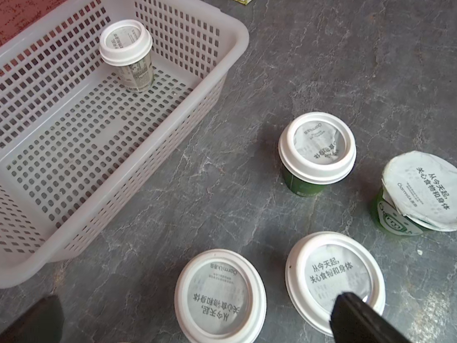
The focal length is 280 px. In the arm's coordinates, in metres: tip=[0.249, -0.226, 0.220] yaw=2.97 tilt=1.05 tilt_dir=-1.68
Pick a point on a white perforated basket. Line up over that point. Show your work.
White perforated basket: at (34, 146)
Where the gripper would land: (221, 328)
Error right in the picture: about -0.261 m
Error up in the picture: about 0.218 m
Picture right, in the arm's axes = (cos(yaw), sin(yaw)) = (cos(2.97), sin(2.97)) = (-0.985, 0.171)
Picture up, in the arm's axes = (-sin(yaw), cos(yaw)) = (-0.171, -0.985)
Move = error right * picture right + error up * picture up = -0.261 * (-0.985, 0.171) + 0.218 * (-0.171, -0.985) = (0.220, -0.259) m
Target = tip + move = (0.249, -0.226) + (0.220, -0.259) = (0.469, -0.485) m
Distance to move = sqrt(0.220^2 + (-0.259)^2) = 0.340 m
Lined up to begin with (within 0.02 m)? 0.340 >= 0.02, so no
